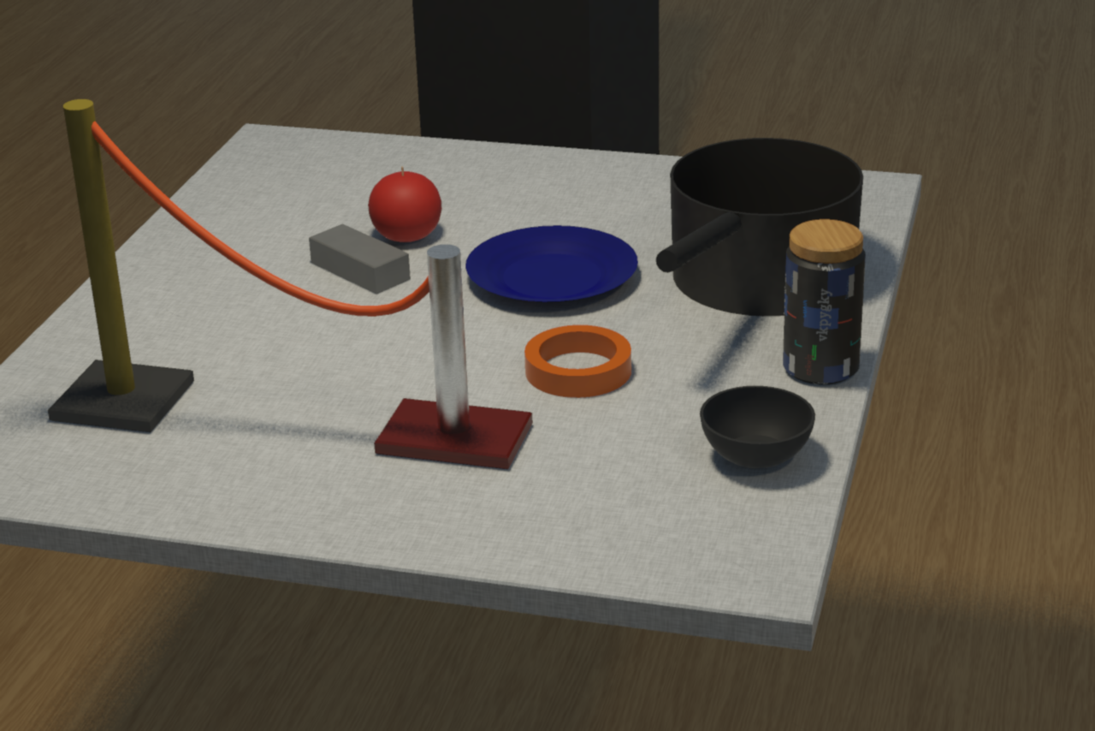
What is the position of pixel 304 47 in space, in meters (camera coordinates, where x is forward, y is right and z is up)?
(5.395, -0.653, 0.855)

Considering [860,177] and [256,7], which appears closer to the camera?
[860,177]

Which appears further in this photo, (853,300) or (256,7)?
(256,7)

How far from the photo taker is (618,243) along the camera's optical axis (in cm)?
217.3

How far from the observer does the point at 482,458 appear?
1808mm

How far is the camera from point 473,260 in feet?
7.042

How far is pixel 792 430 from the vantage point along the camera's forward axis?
182.5 centimetres

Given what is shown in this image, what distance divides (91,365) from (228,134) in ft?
9.745

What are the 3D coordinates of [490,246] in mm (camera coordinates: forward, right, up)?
(2178, -62, 129)

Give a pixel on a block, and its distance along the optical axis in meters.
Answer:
[359, 258], 2.125 meters

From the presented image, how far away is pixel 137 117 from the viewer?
4.985 meters

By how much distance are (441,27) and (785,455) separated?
6.496 ft

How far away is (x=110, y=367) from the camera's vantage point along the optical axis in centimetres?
190.4

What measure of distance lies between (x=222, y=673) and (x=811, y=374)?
139.6cm

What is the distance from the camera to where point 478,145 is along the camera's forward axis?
2.471m

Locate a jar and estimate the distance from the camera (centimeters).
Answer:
(824,301), 187.7 centimeters

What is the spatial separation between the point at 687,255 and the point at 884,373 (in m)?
1.937

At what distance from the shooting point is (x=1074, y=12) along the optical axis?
5.463 metres
